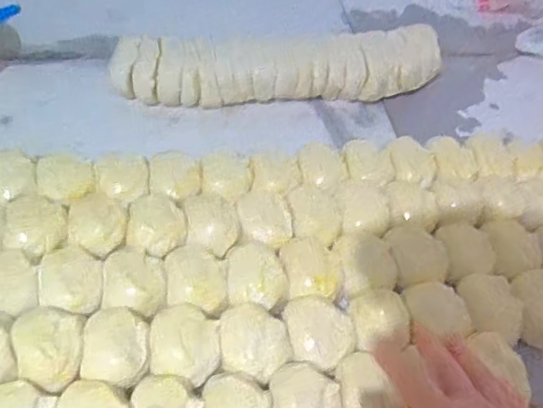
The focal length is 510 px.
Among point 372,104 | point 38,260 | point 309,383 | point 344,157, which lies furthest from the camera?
point 372,104

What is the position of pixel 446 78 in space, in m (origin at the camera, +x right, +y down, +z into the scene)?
(0.225, -0.162, 0.661)

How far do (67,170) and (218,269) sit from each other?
0.171 m

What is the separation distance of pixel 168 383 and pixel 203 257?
109 millimetres

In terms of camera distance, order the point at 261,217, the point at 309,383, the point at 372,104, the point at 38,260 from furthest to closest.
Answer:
the point at 372,104 → the point at 261,217 → the point at 38,260 → the point at 309,383

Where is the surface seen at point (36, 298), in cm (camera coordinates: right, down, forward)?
(-18.0, 7.2, 39.4)

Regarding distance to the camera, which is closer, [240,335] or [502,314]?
[240,335]

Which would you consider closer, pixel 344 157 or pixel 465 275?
pixel 465 275

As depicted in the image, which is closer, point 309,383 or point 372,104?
point 309,383

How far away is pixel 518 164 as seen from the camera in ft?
1.721

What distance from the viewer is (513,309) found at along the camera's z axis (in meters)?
0.427

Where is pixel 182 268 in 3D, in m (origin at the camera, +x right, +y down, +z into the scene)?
(-0.073, 0.053, 0.422)

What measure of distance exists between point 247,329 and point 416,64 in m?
0.392

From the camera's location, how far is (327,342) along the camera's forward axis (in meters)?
0.392

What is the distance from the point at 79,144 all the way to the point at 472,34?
1.892 feet

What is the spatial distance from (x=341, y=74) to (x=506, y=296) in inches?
11.75

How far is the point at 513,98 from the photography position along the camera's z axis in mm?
658

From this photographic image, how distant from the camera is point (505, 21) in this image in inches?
30.21

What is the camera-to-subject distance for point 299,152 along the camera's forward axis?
510mm

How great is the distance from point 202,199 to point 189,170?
3.7cm

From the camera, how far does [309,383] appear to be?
0.361 m

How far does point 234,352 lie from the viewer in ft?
1.240

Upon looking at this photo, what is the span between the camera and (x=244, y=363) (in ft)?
1.226
